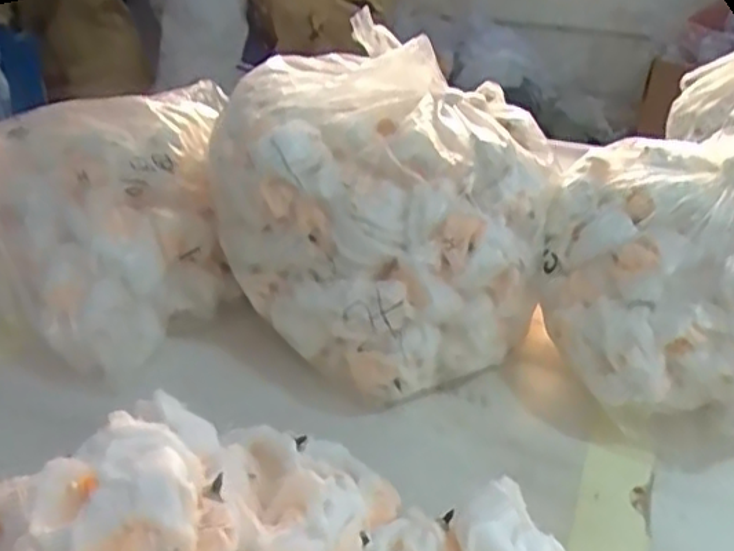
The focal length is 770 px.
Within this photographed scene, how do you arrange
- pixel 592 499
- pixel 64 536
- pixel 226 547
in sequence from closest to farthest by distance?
pixel 64 536 < pixel 226 547 < pixel 592 499

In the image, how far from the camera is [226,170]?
0.568 meters

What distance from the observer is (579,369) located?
0.532 meters

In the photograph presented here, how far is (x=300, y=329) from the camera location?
543 millimetres

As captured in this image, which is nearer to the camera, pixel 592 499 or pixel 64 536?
pixel 64 536

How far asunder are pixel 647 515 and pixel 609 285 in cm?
15.1

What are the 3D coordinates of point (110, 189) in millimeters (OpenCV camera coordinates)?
(-189, -64, 570)

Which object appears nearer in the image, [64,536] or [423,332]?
[64,536]

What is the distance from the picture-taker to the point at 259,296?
1.848 ft

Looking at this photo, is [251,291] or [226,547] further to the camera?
[251,291]

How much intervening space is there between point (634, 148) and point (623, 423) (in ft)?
0.716

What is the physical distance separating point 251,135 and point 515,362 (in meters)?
0.264

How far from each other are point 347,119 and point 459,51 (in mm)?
1933

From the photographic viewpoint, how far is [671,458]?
0.495 m

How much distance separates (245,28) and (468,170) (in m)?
2.004

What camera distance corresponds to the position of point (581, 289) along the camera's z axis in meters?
0.535

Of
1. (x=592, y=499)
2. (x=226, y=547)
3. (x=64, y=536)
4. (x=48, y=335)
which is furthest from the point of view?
(x=48, y=335)

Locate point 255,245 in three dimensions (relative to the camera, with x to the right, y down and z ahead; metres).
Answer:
(-0.080, -0.021, 0.551)

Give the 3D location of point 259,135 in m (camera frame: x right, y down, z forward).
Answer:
(-0.072, -0.093, 0.516)

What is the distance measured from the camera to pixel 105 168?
55.0cm

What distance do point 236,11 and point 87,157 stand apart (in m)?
1.865

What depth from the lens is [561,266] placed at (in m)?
0.561

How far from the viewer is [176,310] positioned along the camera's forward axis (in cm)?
58.9
